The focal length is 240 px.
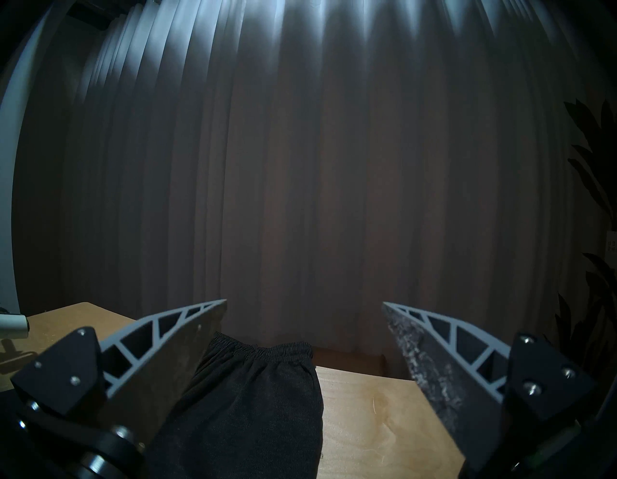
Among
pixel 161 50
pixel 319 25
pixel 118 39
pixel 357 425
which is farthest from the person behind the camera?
pixel 118 39

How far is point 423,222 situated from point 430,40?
82.7 centimetres

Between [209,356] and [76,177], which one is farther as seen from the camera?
[76,177]

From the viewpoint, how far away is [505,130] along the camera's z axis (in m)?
0.797

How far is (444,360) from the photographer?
6.6cm

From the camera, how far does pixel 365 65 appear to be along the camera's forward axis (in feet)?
3.234

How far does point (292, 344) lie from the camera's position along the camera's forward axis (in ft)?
1.432

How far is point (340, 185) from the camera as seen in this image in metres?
1.045

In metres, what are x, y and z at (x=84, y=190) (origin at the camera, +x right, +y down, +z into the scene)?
(-1.650, -0.354, 1.489)

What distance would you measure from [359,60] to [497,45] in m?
0.653

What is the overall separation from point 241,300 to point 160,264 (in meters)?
0.546

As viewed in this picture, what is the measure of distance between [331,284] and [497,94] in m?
1.088

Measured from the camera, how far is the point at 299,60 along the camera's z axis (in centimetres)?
106.7

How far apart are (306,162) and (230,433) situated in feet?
3.339

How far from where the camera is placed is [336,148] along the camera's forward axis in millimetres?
1042

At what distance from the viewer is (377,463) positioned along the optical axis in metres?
0.230

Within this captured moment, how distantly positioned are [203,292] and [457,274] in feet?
3.972

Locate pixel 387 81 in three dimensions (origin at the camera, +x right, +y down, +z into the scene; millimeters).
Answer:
(360, -685, 949)

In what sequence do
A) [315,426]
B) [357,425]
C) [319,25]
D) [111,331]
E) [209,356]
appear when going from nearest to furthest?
1. [315,426]
2. [357,425]
3. [209,356]
4. [111,331]
5. [319,25]

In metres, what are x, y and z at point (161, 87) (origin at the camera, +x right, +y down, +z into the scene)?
(-0.879, -0.915, 1.258)

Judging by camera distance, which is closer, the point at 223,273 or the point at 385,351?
the point at 385,351

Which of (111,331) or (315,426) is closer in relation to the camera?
(315,426)

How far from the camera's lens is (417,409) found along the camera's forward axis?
32.0 cm
